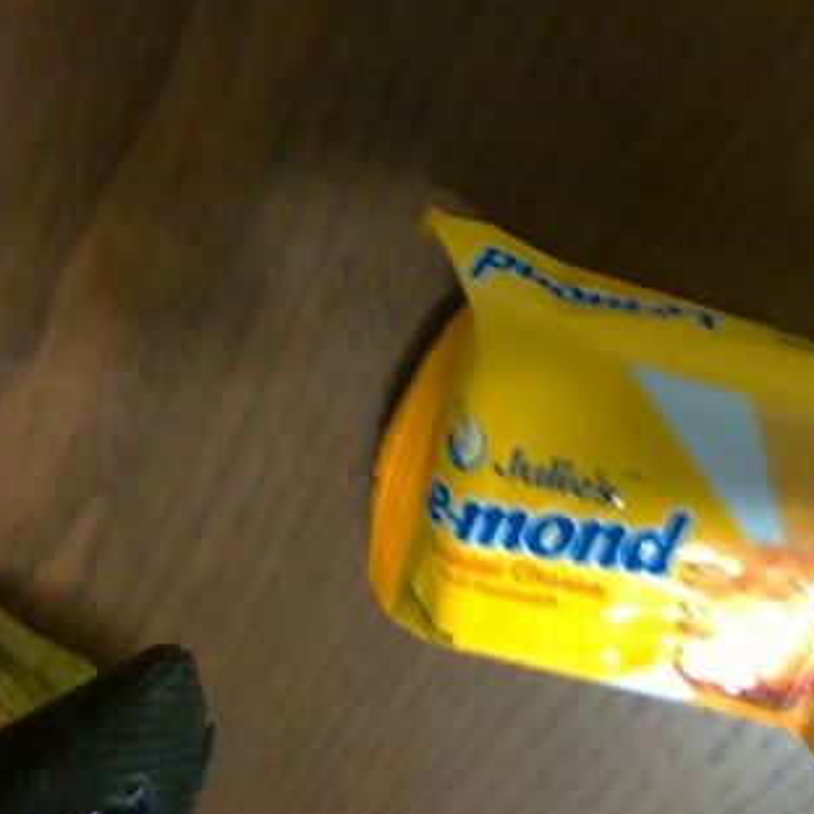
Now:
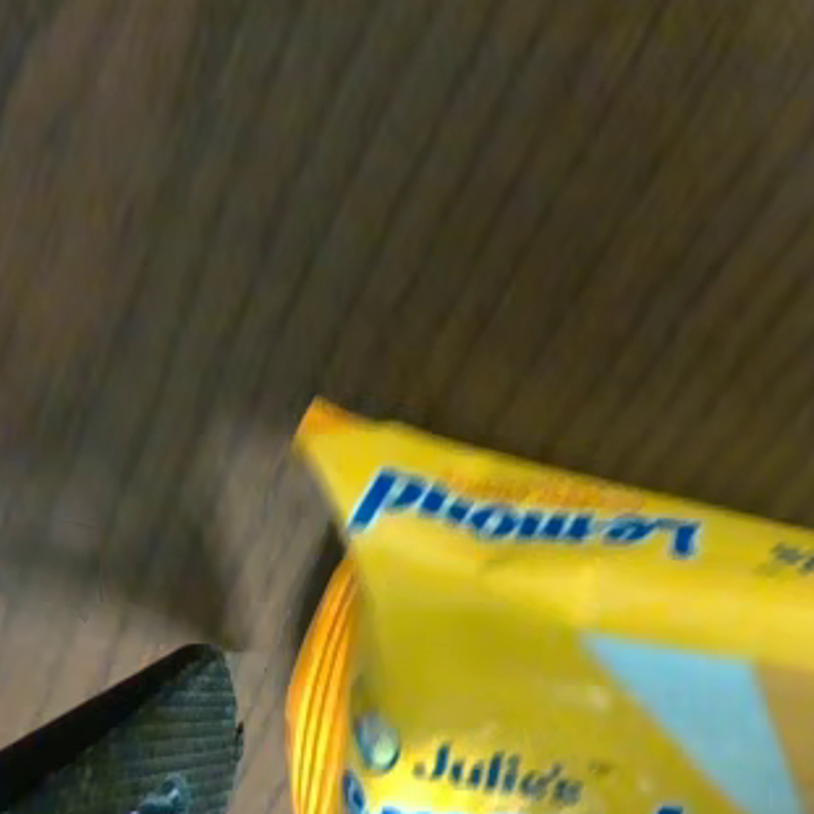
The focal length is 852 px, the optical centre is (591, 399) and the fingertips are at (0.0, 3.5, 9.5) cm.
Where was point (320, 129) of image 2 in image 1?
[435, 8]
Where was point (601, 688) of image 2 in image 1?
[641, 409]
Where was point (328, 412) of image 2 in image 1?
[441, 211]
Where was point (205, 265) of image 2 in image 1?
[341, 112]
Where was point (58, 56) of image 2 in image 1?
out of view
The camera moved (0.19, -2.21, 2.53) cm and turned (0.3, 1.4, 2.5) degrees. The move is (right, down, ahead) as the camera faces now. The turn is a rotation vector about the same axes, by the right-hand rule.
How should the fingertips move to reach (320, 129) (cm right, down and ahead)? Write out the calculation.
Match in image 1: (435, 8)
Lens distortion: small
Corrected for the turn = (435, 8) rotated by (-0.3, -1.4, -2.5) degrees = (397, 19)
Parallax in y = 19 - 129 = -110 px
Pixels from centre = 19 - 399 = -380 px
Depth = (focal length * move down - pixels from centre * move ahead) / parallax = (852 * (-2.21) - (-380) * 2.53) / (-110) = (-1882.92 - (-961.4)) / (-110) = -921.52 / (-110) = 8.4 cm
Right of the camera = (x - centre x) * depth / focal length = (320 - 591) * 8.4 / 852 = -2.7 cm
Down from the camera = (y - centre y) * depth / focal length = (129 - 399) * 8.4 / 852 = -2.7 cm
From the fingertips = (right, down, depth) - fingertips = (-2.7, -2.7, 8.4) - (0.0, 3.5, 9.5) = (-2.7, -6.2, -1.1) cm
Would closing now pinch that exact spot? no
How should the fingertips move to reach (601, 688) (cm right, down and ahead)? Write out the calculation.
Match in image 1: (641, 409)
Lens distortion: small
Corrected for the turn = (641, 409) rotated by (-0.3, -1.4, -2.5) degrees = (621, 412)
Parallax in y = 412 - 688 = -276 px
Pixels from centre = 412 - 399 = 13 px
Depth = (focal length * move down - pixels from centre * move ahead) / parallax = (852 * (-2.21) - 13 * 2.53) / (-276) = (-1882.92 - 32.89) / (-276) = -1915.81 / (-276) = 6.9 cm
Right of the camera = (x - centre x) * depth / focal length = (601 - 591) * 6.9 / 852 = 0.1 cm
Down from the camera = (y - centre y) * depth / focal length = (688 - 399) * 6.9 / 852 = 2.3 cm
From the fingertips = (right, down, depth) - fingertips = (0.1, 2.3, 6.9) - (0.0, 3.5, 9.5) = (0.1, -1.2, -2.6) cm
Would closing now pinch that exact spot? no
